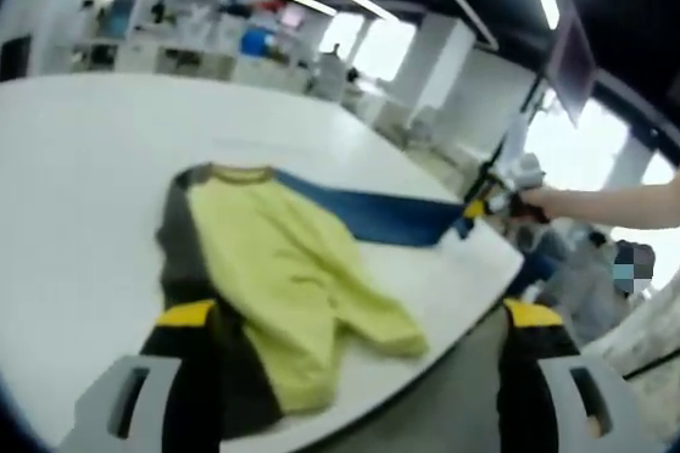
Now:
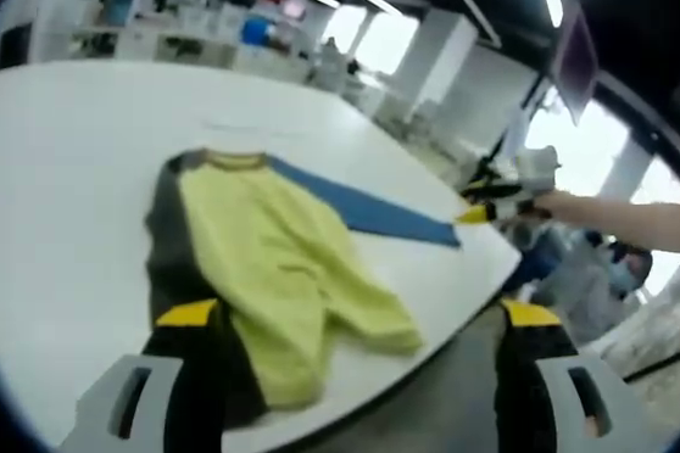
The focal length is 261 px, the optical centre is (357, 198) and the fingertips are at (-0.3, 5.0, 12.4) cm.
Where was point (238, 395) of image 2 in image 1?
[255, 402]
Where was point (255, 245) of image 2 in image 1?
[265, 257]
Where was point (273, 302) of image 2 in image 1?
[285, 312]
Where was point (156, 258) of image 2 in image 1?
[169, 273]
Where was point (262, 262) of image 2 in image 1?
[273, 274]
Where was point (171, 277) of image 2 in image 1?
[183, 290]
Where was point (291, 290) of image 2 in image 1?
[302, 300]
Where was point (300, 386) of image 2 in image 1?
[313, 392]
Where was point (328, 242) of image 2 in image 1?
[335, 253]
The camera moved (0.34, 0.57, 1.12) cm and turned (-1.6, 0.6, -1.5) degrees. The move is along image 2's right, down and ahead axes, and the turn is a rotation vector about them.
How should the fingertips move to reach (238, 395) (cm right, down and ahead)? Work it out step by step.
Same point in image 1: (255, 402)
Lens distortion: too large to triangulate
Estimated depth ≈ 15.3 cm
Right of the camera ≈ -9.9 cm
Down from the camera ≈ 16.5 cm
From the fingertips = (right, down, depth) - fingertips = (-9.9, 16.5, 15.3) - (-0.3, 5.0, 12.4) = (-9.6, 11.5, 2.9) cm
If I closed now, would that point be between the fingertips? no
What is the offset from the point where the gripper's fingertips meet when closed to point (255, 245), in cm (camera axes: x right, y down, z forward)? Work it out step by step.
Same point in image 1: (265, 257)
Lens distortion: small
Without the rotation = (265, 257) rotated by (1.6, -0.6, 1.5) degrees = (261, 247)
Parallax in x = 261 - 255 = 6 px, too small to triangulate
Estimated depth ≈ 30.1 cm
Right of the camera ≈ -12.6 cm
Down from the camera ≈ 5.8 cm
From the fingertips = (right, down, depth) - fingertips = (-12.6, 5.8, 30.1) - (-0.3, 5.0, 12.4) = (-12.3, 0.8, 17.7) cm
If I closed now, would that point be between the fingertips? no
